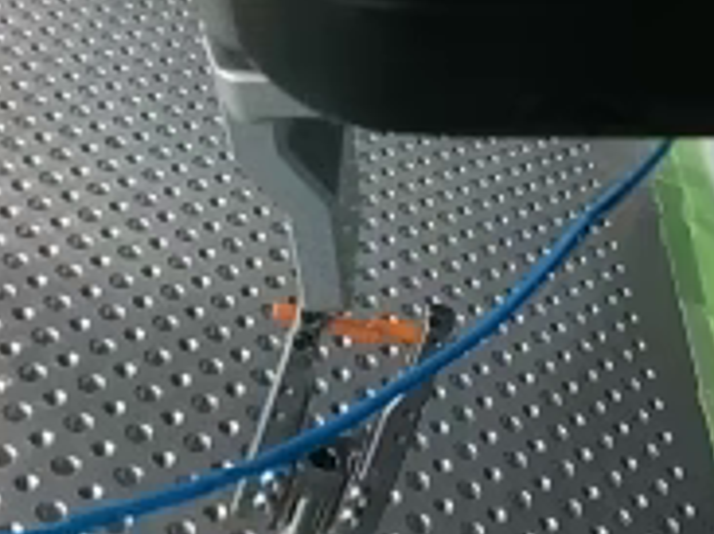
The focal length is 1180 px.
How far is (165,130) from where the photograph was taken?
0.584 metres

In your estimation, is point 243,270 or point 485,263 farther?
point 485,263

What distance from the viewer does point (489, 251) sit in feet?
1.871

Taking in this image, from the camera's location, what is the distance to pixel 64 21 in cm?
64.3

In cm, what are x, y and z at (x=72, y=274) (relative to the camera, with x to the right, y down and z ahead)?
(-11.2, 0.3, 48.5)

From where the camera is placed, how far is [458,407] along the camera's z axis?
474 mm

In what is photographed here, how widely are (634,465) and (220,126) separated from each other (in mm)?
266

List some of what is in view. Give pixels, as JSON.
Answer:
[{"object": "forked clip", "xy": [325, 457]}]

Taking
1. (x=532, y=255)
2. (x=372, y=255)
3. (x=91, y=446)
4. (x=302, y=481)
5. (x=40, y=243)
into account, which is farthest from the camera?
(x=532, y=255)

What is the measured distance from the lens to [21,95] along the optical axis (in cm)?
57.4

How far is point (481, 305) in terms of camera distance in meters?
0.531

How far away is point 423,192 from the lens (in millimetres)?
598

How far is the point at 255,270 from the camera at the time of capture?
1.677 feet

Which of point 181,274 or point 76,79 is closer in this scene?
point 181,274

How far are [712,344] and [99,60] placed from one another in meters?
0.339

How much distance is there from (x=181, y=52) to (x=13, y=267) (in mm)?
209

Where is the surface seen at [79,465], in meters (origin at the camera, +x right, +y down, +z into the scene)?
(-0.091, 0.065, 0.405)

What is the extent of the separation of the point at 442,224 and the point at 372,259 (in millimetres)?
54
